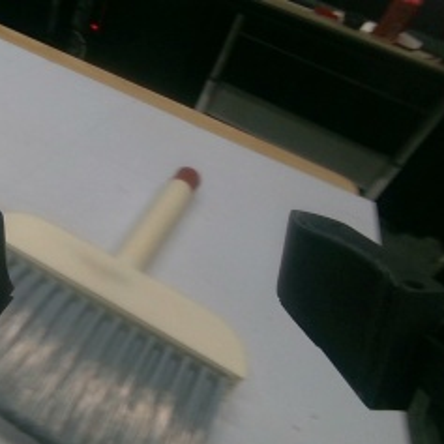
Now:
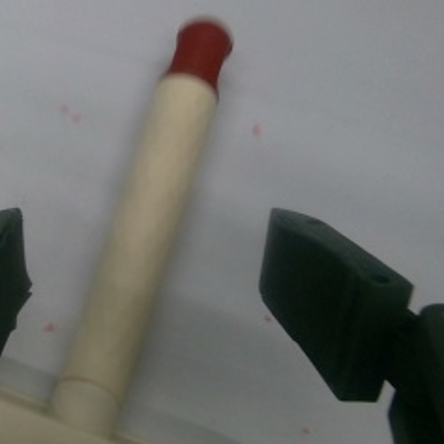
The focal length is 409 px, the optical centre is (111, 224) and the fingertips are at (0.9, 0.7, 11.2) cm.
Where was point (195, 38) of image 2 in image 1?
[186, 169]
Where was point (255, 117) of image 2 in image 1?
[207, 214]
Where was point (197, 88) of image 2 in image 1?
[186, 186]
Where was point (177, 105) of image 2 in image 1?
[175, 190]
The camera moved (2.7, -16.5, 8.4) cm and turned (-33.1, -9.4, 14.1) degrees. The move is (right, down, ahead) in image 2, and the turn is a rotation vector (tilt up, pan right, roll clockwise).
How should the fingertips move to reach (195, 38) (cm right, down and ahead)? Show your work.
In image 1: (186, 169)
Lens distortion: small
Corrected for the turn = (186, 169) rotated by (33.1, 9.4, -14.1) degrees = (238, -176)
Shift in y = -176 − 38 = -214 px
Pixels from centre = -176 − 224 = -400 px
Depth = (focal length × move down − pixels from centre × move ahead) / shift = (409 × (-16.5) − (-400) × 8.4) / (-214) = (-6748.5 − (-3360)) / (-214) = -3388.5 / (-214) = 15.8 cm
Right of the camera = (x − centre x) × depth / focal length = (195 − 111) × 15.8 / 409 = 3.2 cm
Down from the camera = (y − centre y) × depth / focal length = (38 − 224) × 15.8 / 409 = -7.2 cm
Offset = (right, down, depth) − fingertips = (3.2, -7.2, 15.8) − (0.9, 0.7, 11.2) = (2.3, -7.9, 4.6) cm
Would closing now pinch that exact spot? no
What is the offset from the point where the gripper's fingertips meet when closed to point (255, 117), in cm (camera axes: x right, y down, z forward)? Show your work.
In image 1: (207, 214)
Lens distortion: small
Corrected for the turn = (207, 214) rotated by (33.1, 9.4, -14.1) degrees = (273, -109)
Shift in y = -109 − 117 = -226 px
Pixels from centre = -109 − 224 = -333 px
Depth = (focal length × move down − pixels from centre × move ahead) / shift = (409 × (-16.5) − (-333) × 8.4) / (-226) = (-6748.5 − (-2797.2)) / (-226) = -3951.3 / (-226) = 17.5 cm
Right of the camera = (x − centre x) × depth / focal length = (255 − 111) × 17.5 / 409 = 6.2 cm
Down from the camera = (y − centre y) × depth / focal length = (117 − 224) × 17.5 / 409 = -4.6 cm
Offset = (right, down, depth) − fingertips = (6.2, -4.6, 17.5) − (0.9, 0.7, 11.2) = (5.3, -5.3, 6.3) cm
Would closing now pinch that exact spot? no
